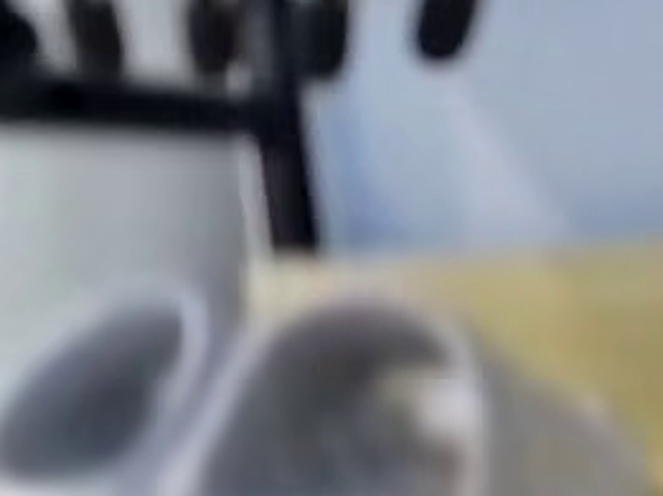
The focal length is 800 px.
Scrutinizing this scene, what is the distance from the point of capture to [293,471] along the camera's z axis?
6.97 inches

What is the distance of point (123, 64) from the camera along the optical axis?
0.167 metres

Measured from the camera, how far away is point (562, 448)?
0.633 ft

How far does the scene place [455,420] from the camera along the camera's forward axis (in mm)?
174

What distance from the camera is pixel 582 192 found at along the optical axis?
0.375 m

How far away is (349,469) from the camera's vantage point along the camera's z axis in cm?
17.7
